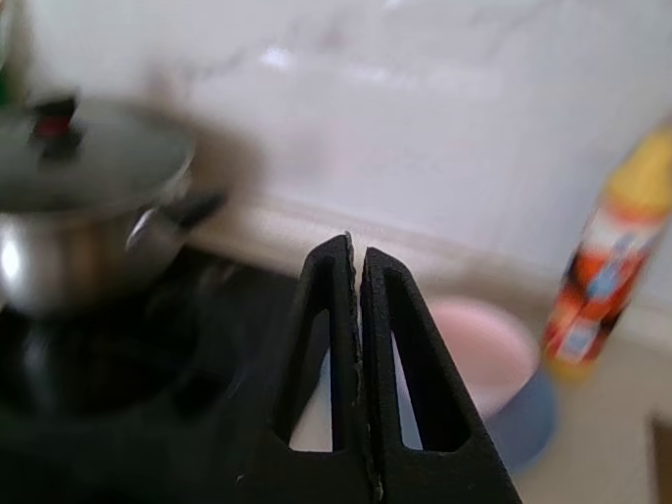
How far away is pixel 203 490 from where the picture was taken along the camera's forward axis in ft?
1.606

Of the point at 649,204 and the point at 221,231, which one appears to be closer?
the point at 649,204

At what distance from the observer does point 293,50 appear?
0.681 m

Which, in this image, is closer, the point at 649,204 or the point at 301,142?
the point at 649,204

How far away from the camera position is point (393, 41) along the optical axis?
642mm

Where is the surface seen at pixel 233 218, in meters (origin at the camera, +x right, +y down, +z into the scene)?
(-0.134, -0.042, 0.813)

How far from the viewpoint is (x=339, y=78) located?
2.230 feet

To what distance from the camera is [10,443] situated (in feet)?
1.663

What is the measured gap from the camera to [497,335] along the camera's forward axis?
2.089 feet

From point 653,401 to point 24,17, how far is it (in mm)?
838

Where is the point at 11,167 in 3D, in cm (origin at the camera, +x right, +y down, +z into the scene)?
(-33.3, -8.6, 62.9)

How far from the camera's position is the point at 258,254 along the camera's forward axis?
0.776m

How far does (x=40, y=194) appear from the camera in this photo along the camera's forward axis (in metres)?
0.599

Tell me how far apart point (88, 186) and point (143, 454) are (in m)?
0.272

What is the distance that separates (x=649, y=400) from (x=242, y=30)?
0.563 m

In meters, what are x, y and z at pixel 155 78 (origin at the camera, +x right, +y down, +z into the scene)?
(-0.218, -0.207, 0.757)

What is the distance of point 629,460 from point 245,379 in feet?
1.159

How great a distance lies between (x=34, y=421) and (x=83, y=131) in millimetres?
334

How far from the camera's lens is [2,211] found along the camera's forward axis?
566mm

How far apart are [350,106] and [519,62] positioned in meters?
0.174
